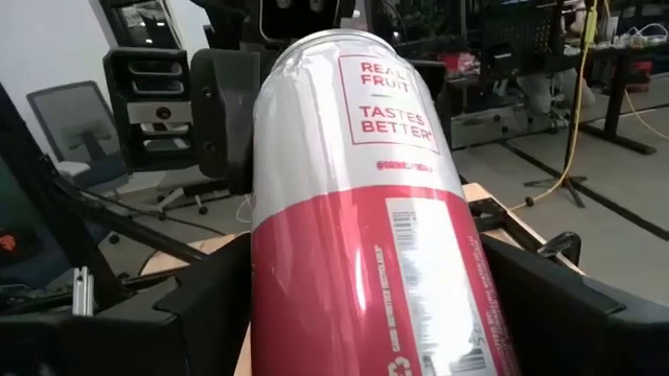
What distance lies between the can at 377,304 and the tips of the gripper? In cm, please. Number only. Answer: 4.5
